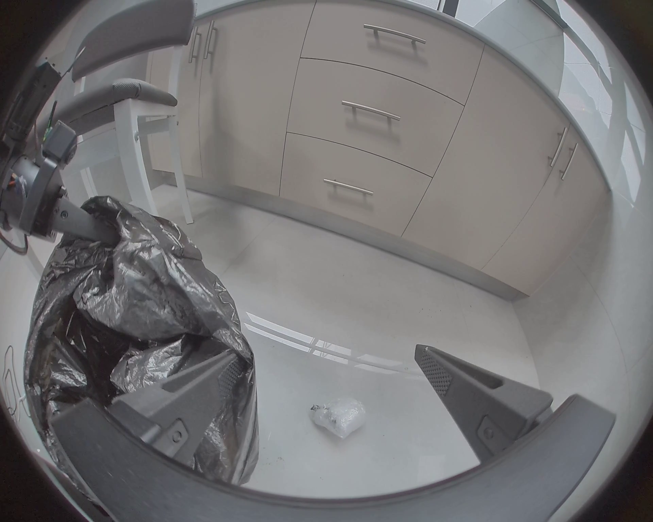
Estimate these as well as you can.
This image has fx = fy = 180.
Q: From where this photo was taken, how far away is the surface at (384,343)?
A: ~40.9 cm
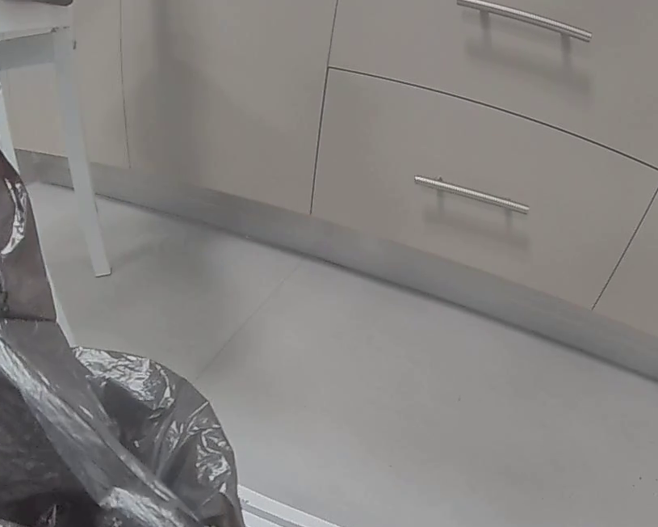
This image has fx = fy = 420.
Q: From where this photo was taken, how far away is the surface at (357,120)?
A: ~57.1 cm
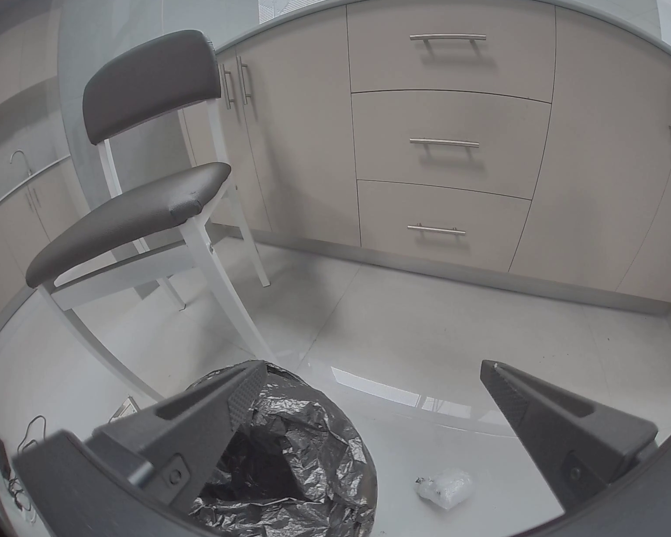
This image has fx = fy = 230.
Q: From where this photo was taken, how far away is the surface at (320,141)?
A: ~56.2 cm
